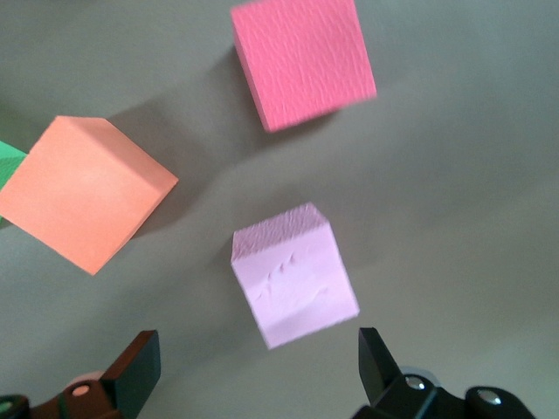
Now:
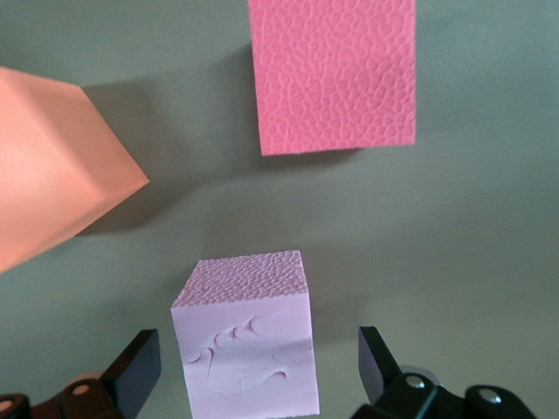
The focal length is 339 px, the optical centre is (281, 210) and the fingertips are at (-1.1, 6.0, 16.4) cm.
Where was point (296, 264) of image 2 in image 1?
[312, 210]
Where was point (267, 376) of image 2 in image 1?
[314, 295]
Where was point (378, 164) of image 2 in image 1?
[354, 118]
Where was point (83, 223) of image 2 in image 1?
[142, 221]
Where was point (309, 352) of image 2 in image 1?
[341, 268]
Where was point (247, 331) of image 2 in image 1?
[291, 265]
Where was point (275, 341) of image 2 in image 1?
[313, 267]
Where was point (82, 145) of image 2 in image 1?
[130, 160]
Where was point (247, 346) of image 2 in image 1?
[294, 276]
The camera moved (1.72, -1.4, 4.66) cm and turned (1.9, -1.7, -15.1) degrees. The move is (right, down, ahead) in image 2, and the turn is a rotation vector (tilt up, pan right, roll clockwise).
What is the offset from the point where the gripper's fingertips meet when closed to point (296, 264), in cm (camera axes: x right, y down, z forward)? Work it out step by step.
In image 1: (312, 210)
Lens distortion: small
With the camera's turn undone = (312, 210) rotated by (-1.9, 1.7, 15.1) degrees = (320, 231)
Parallax in y = 231 - 264 = -33 px
Pixels from centre = 231 - 210 = 21 px
Depth = (focal length * move down - pixels from centre * move ahead) / parallax = (339 * (-1.4) - 21 * 4.66) / (-33) = (-474.6 - 97.86) / (-33) = -572.46 / (-33) = 17.3 cm
Right of the camera = (x - centre x) * depth / focal length = (296 - 281) * 17.3 / 339 = 0.8 cm
Down from the camera = (y - centre y) * depth / focal length = (264 - 210) * 17.3 / 339 = 2.8 cm
From the fingertips = (right, down, depth) - fingertips = (0.8, 2.8, 17.3) - (-1.1, 6.0, 16.4) = (1.9, -3.2, 0.9) cm
Would the fingertips close on that exact spot? no
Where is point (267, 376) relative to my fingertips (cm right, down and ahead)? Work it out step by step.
In image 1: (314, 295)
Lens distortion: small
With the camera's turn undone = (314, 295) rotated by (-1.9, 1.7, 15.1) degrees = (299, 314)
Parallax in y = 314 - 376 = -62 px
Pixels from centre = 314 - 210 = 104 px
Depth = (focal length * move down - pixels from centre * move ahead) / parallax = (339 * (-1.4) - 104 * 4.66) / (-62) = (-474.6 - 484.64) / (-62) = -959.24 / (-62) = 15.5 cm
Right of the camera = (x - centre x) * depth / focal length = (267 - 281) * 15.5 / 339 = -0.6 cm
Down from the camera = (y - centre y) * depth / focal length = (376 - 210) * 15.5 / 339 = 7.6 cm
From the fingertips = (right, down, depth) - fingertips = (-0.6, 7.6, 15.5) - (-1.1, 6.0, 16.4) = (0.5, 1.6, -0.9) cm
Would the fingertips close on that exact spot? maybe
